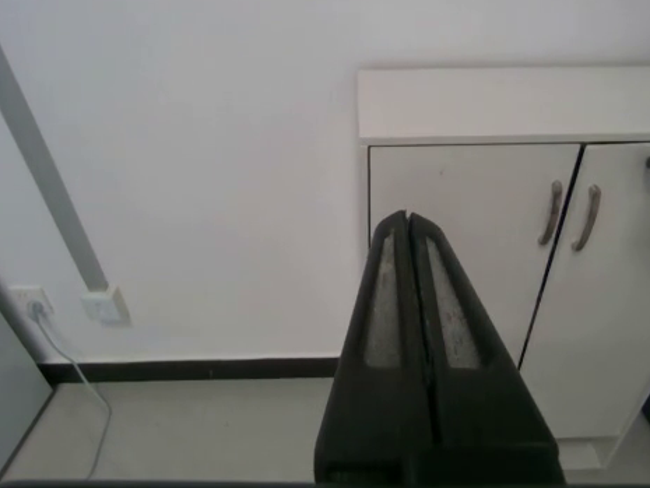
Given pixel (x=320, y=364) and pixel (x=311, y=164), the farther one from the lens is pixel (x=320, y=364).
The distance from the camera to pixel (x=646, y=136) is 43 cm.
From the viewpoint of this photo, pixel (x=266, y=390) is 103 cm away.
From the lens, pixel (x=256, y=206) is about 79 cm away.
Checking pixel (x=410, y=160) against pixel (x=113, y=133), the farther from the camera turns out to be pixel (x=113, y=133).
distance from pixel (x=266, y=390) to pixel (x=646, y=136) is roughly 86 cm
